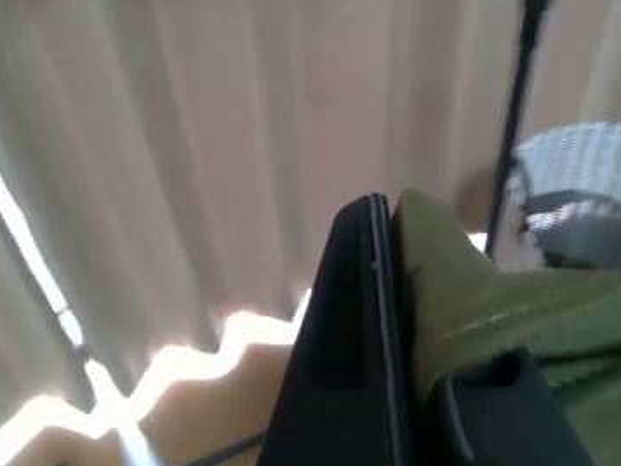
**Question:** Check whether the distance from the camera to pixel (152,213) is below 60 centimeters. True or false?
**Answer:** False

